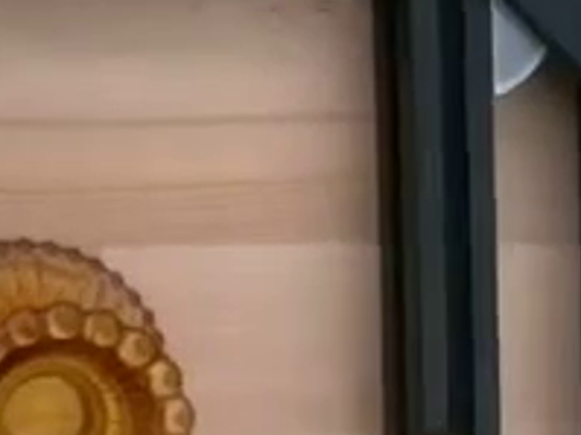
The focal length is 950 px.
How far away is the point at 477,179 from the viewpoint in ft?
0.77

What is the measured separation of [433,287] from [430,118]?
3.9 centimetres

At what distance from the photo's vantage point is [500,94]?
25.9 centimetres

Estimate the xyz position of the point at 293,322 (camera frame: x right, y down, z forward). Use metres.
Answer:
(0.000, 0.026, 0.237)

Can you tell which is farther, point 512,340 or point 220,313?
point 512,340

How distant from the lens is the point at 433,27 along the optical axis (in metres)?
0.23

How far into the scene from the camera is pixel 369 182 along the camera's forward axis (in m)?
0.25

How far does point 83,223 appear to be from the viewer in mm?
222

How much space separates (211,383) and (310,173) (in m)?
0.06

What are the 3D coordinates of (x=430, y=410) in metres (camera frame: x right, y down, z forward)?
(0.031, 0.045, 0.226)

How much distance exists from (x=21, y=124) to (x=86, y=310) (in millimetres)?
99

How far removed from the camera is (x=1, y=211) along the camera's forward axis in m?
0.22

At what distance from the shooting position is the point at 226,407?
0.753 feet

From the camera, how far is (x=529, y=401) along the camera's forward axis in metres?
0.26

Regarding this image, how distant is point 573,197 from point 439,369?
0.217 feet

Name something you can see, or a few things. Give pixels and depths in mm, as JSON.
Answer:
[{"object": "black frame rail", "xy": [427, 217], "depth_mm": 230}, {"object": "amber holder", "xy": [33, 398], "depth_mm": 136}]
